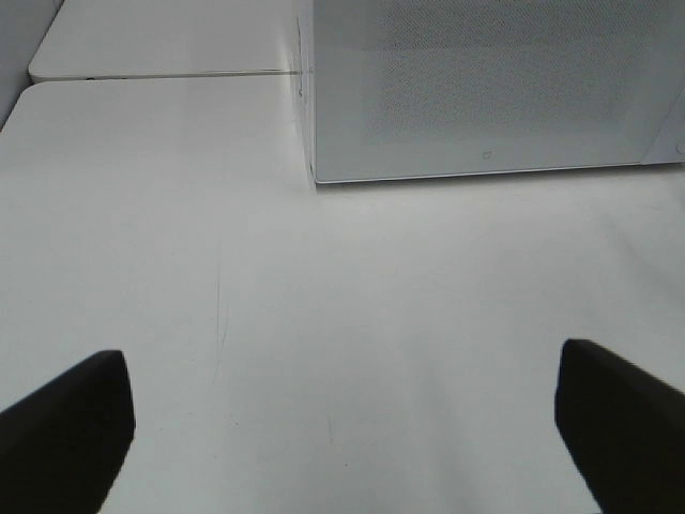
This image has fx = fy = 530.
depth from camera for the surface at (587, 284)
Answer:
0.463 meters.
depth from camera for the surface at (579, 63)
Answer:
0.458 meters.
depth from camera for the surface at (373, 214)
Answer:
0.515 meters.
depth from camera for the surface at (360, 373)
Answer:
0.401 meters.
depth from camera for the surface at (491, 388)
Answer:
0.395 meters.
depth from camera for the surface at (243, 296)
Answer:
0.447 meters.
